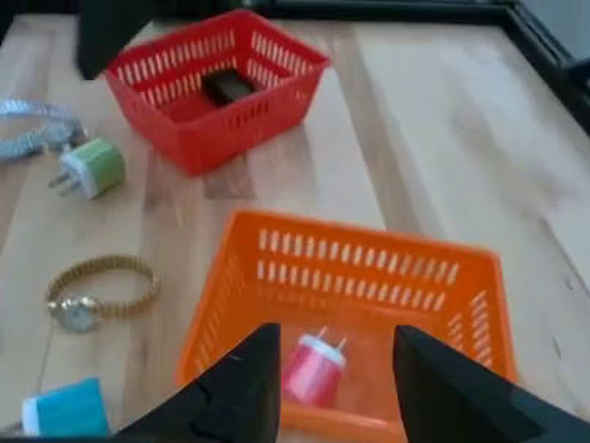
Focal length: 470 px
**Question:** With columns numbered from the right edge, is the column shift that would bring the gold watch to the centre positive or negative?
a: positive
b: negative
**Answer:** b

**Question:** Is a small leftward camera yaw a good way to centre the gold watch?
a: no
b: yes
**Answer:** b

